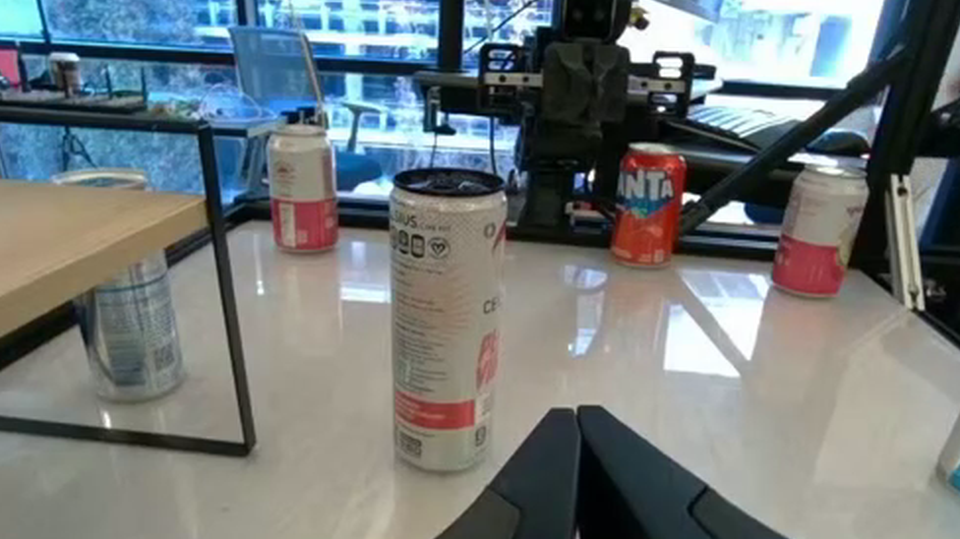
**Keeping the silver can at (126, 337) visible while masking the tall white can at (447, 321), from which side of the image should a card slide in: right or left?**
right

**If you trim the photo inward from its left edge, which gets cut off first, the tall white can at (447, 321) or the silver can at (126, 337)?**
the silver can

